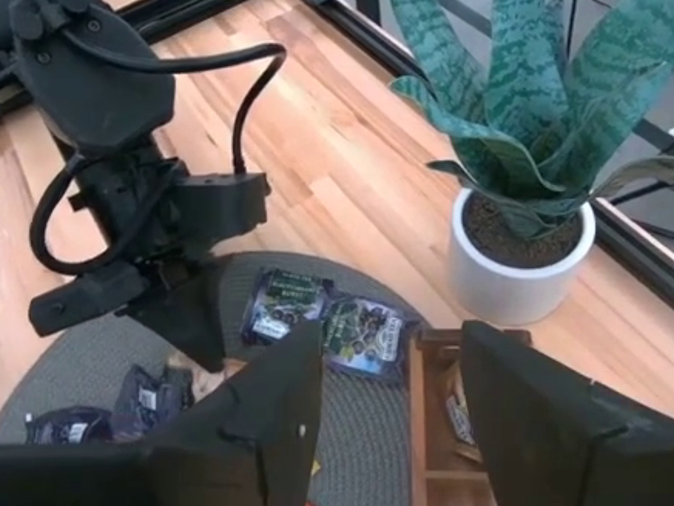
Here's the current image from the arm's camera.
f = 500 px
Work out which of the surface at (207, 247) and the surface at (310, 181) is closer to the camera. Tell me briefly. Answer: The surface at (207, 247).
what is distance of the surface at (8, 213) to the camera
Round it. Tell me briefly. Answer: The depth is 0.51 meters.
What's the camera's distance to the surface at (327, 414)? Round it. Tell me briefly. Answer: It's about 0.35 meters away.
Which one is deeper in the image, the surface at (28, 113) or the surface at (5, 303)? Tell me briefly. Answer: The surface at (28, 113) is the more distant one.
